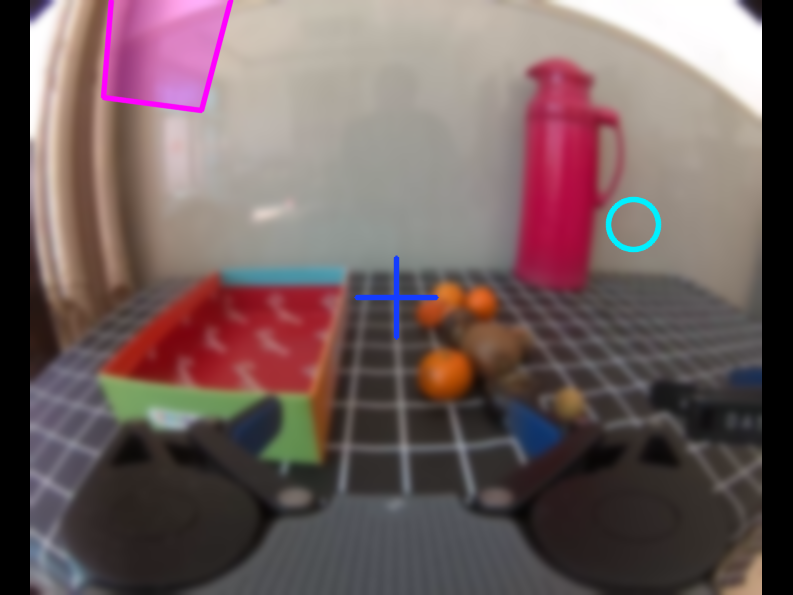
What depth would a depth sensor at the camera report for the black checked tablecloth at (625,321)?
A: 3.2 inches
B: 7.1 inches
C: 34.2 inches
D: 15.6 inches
D: 15.6 inches

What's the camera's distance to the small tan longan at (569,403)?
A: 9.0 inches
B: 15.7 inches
A: 9.0 inches

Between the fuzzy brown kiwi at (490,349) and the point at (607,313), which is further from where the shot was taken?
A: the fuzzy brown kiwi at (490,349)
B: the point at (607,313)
B: the point at (607,313)

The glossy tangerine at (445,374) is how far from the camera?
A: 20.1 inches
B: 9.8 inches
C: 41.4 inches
B: 9.8 inches

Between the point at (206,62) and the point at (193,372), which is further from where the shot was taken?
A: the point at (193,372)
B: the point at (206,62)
B: the point at (206,62)

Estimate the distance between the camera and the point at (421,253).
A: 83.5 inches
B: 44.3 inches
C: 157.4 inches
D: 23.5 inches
D: 23.5 inches

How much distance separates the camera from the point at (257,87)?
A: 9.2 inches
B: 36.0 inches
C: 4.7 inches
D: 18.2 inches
D: 18.2 inches

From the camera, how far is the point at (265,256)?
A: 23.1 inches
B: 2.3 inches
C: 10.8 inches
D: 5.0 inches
A: 23.1 inches

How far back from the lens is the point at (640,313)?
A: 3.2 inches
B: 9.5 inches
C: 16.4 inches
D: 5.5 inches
C: 16.4 inches

